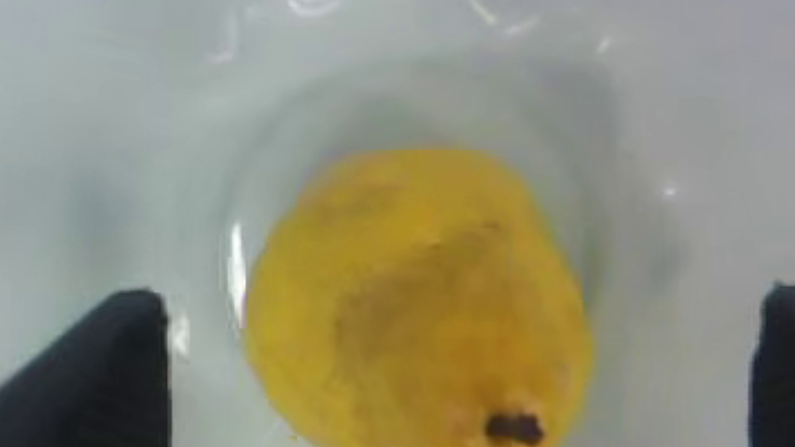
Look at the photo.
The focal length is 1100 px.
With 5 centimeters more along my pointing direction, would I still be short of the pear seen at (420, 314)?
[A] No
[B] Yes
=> B
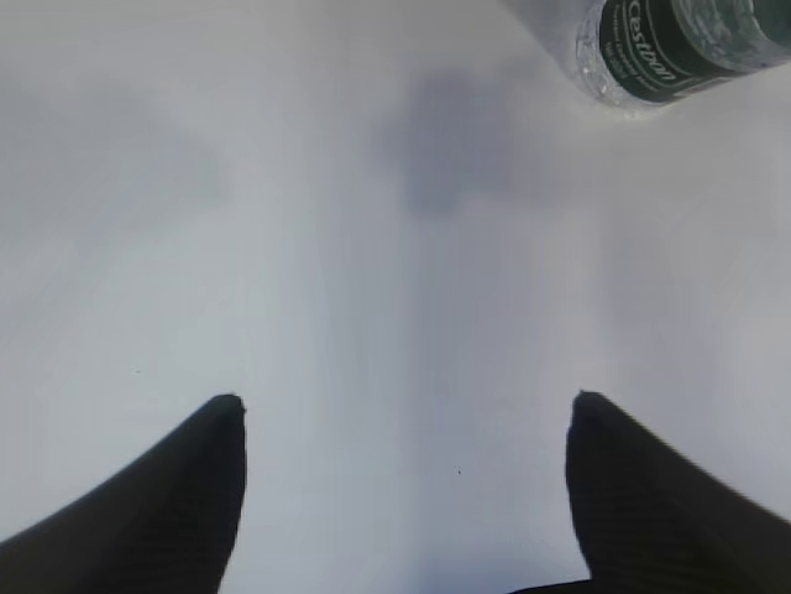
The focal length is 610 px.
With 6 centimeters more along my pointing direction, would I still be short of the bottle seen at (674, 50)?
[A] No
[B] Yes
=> B
